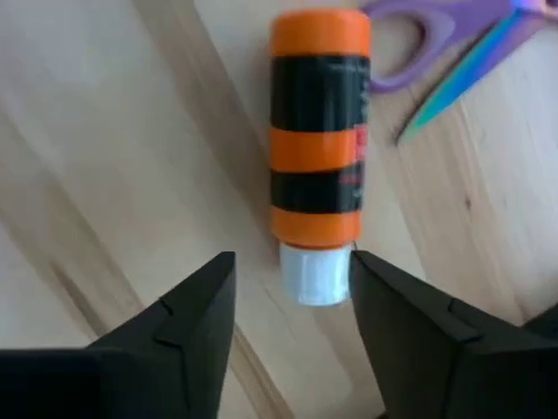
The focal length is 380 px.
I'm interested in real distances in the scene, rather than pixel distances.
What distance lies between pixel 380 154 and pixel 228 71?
7.3 cm

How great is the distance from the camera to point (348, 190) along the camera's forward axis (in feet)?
0.422

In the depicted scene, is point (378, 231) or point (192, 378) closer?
point (192, 378)

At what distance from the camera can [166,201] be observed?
146mm

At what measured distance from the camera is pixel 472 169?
180mm

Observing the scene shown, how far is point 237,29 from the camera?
13.9cm

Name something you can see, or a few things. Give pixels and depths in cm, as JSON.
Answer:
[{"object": "orange-and-black paint bottle", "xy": [319, 146], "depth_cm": 12.2}, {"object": "purple scissors", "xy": [473, 16], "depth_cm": 15.6}]

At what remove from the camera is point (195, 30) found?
0.135 metres

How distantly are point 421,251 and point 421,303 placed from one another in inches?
4.62

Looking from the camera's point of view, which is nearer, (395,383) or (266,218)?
(395,383)

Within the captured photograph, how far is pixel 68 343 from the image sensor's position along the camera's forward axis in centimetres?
14.9

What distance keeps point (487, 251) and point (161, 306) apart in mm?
176

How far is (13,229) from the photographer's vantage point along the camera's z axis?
134 millimetres

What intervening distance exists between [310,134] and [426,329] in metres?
0.072

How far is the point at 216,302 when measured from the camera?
0.258 ft

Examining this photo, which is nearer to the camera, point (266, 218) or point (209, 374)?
point (209, 374)

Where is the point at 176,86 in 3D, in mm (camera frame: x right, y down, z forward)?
(-38, -45, 138)

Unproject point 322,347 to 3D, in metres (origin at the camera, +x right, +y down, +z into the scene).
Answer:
(0.021, 0.065, 0.181)
